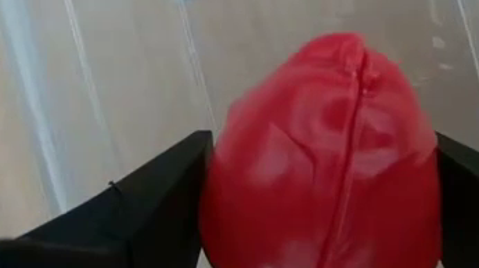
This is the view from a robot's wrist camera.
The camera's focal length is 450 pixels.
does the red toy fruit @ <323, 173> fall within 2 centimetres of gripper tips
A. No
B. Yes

A. No

